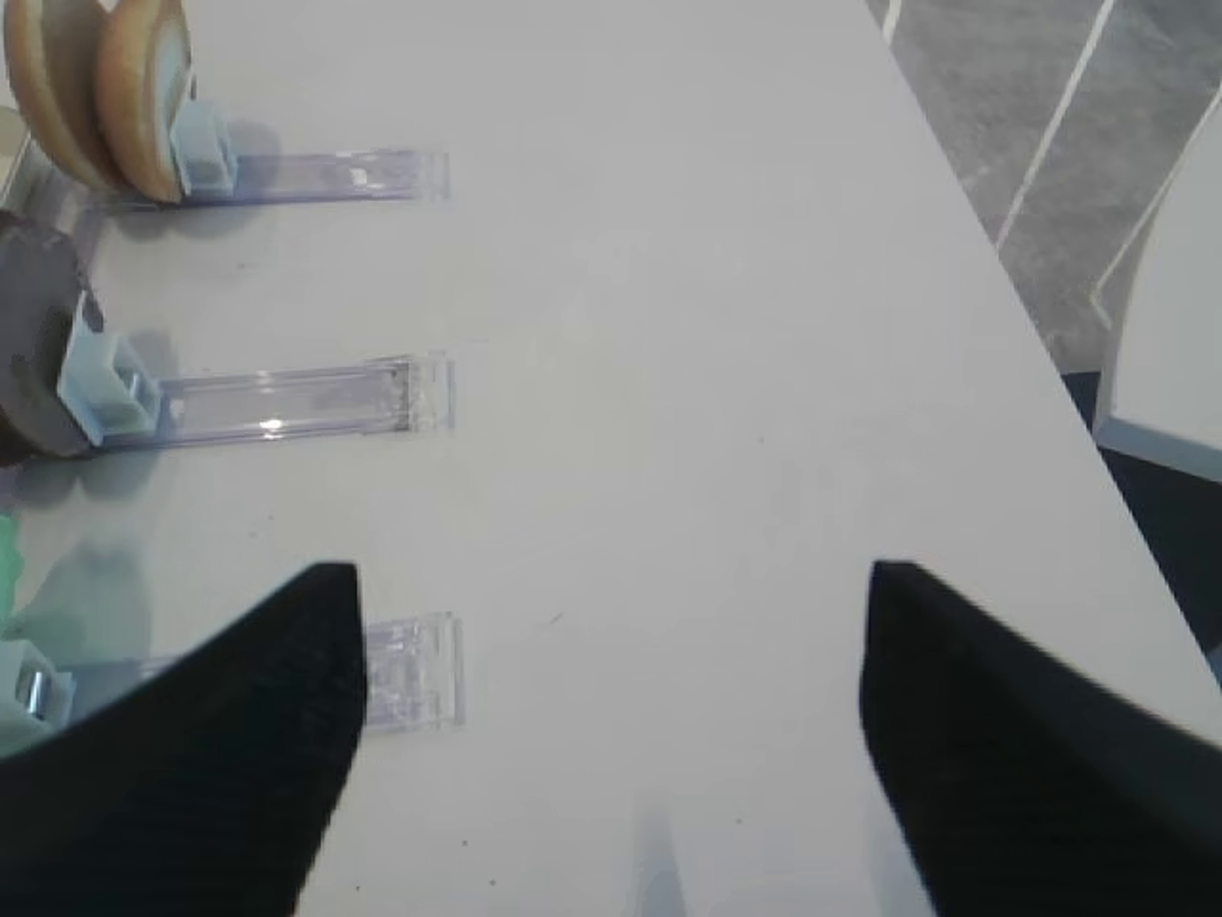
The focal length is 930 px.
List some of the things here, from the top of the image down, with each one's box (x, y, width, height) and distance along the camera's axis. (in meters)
1. clear plastic rail: [103, 147, 346, 65], 0.487 m
2. dark brown round disc: [0, 212, 103, 254], 0.336 m
3. clear plastic rail: [101, 353, 353, 98], 0.400 m
4. green plastic object: [0, 514, 25, 111], 0.312 m
5. clear plastic rail: [65, 613, 401, 121], 0.327 m

